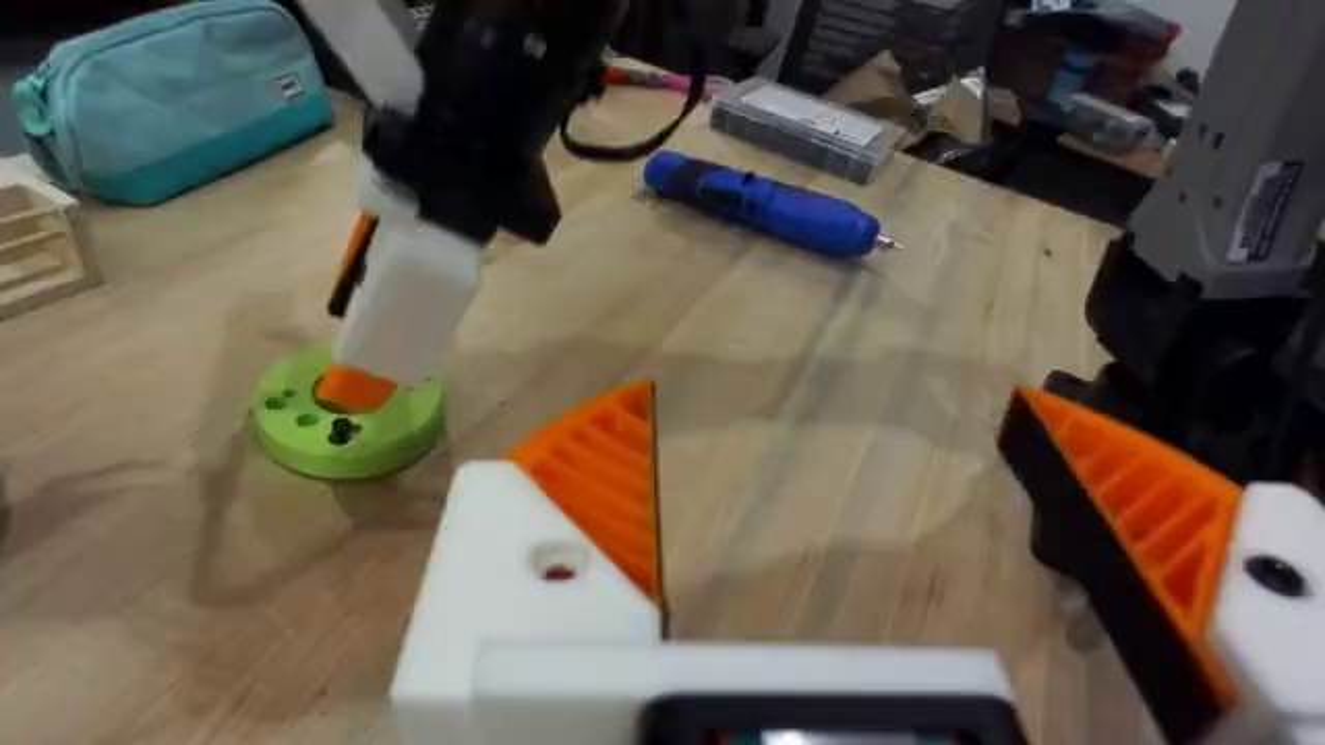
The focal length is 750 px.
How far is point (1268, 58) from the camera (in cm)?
27.8
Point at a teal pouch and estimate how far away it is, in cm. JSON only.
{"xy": [168, 94], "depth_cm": 50.4}
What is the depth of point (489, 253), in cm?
53.9
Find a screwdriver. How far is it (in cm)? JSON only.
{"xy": [767, 203], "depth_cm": 62.4}
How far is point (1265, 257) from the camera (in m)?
0.307
